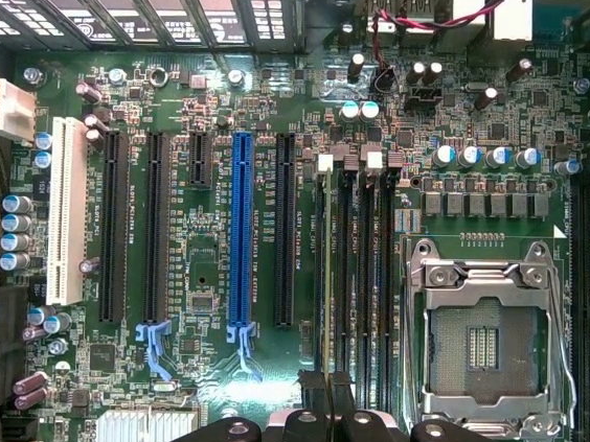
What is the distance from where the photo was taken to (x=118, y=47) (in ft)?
0.666

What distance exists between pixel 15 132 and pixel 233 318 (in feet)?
0.433

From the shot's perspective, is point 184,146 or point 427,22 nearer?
point 427,22

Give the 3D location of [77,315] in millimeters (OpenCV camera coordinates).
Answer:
(-105, 46, 200)

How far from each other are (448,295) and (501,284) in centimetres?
2.6

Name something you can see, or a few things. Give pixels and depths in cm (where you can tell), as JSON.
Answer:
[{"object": "CPU socket", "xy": [485, 336], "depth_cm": 19.2}, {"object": "motherboard", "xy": [214, 317], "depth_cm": 19.8}, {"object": "ram", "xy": [328, 274]}]

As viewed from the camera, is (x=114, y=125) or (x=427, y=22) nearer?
(x=427, y=22)

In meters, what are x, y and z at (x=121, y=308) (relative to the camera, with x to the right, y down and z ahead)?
(-0.082, 0.042, 0.197)

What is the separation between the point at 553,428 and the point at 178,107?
9.33 inches

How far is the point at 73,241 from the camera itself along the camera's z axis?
19.3cm

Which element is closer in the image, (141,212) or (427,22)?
(427,22)

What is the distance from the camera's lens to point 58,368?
7.79 inches

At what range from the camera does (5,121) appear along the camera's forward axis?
18.5 cm

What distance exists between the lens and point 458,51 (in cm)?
20.0

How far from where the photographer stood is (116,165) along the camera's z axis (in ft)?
0.639

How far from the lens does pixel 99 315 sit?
19.3cm

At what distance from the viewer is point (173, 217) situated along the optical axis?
20.1cm

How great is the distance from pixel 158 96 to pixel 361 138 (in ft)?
0.334
